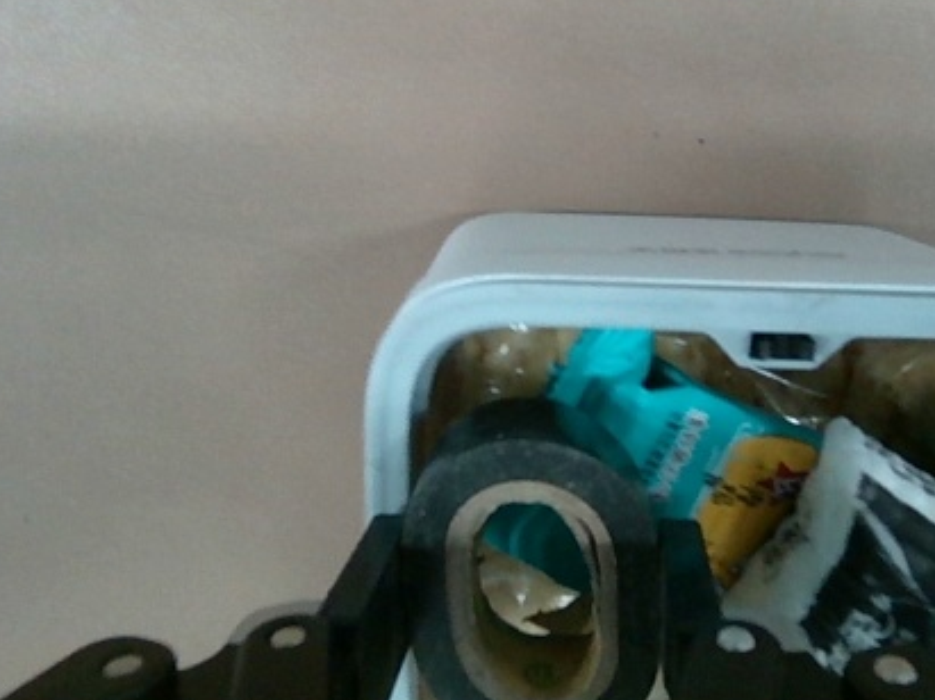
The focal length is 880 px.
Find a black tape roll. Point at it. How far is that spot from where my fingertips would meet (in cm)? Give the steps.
Where the fingertips would meet: pixel (534, 604), depth ≈ 16.4 cm
Black tape roll: pixel (524, 692), depth ≈ 15.2 cm
Ahead = object depth − fingertip depth = 15.2 − 16.4 = -1.2 cm
Right of the fingertips ≈ -0.1 cm
Down from the fingertips ≈ 1.1 cm
Distance = √(ahead² + right² + down²) = √((-1.2)² + (-0.1)² + 1.1²) = 1.6 cm
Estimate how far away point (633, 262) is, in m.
0.17
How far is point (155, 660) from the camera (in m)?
0.11
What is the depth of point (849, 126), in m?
0.27
